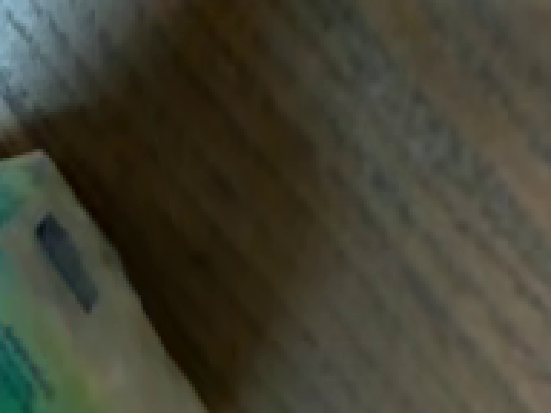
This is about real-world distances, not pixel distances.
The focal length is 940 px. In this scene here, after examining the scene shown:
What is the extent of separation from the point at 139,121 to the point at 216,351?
3.5 cm

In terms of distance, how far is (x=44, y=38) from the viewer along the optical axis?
0.354 ft

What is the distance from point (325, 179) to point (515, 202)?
22mm

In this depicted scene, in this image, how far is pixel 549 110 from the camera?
10.8 centimetres

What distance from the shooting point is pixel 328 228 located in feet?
0.385

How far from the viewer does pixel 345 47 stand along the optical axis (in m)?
0.106

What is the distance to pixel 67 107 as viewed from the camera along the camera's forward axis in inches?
4.42

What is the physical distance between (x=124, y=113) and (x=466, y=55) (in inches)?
1.56

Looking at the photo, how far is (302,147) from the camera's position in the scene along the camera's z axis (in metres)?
0.112

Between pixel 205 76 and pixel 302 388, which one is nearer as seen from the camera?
pixel 205 76

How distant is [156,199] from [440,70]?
3.7 cm

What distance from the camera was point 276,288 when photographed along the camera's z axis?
0.401 feet

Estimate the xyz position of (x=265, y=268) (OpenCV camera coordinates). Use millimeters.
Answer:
(-2, 8, 121)

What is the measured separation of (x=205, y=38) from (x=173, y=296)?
36mm

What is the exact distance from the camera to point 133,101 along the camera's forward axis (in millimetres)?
111

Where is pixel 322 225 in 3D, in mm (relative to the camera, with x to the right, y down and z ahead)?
(5, 2, 117)

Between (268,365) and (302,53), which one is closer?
(302,53)

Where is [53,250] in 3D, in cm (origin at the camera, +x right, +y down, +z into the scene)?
(-2.5, 0.5, 10.4)

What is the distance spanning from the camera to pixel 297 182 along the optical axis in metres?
0.115

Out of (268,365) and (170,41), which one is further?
(268,365)
